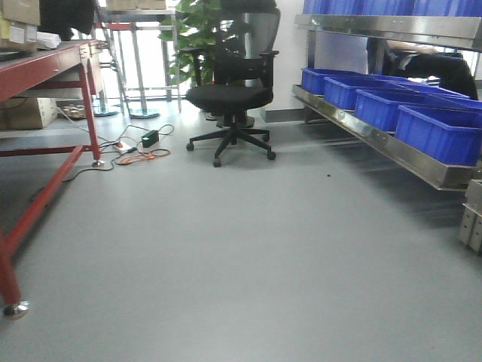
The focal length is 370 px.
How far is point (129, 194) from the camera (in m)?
2.18
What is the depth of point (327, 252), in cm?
162.3
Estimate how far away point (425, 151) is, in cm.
159.6
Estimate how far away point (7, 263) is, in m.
1.25
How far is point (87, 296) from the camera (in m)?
1.39
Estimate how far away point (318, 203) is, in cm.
200.8
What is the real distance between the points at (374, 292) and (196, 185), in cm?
123.5
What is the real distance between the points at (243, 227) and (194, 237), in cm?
25.0
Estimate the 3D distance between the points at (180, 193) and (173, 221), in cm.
33.0
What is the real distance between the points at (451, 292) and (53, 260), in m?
1.59
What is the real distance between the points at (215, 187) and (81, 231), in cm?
78.8
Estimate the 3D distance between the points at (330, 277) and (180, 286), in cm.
59.8
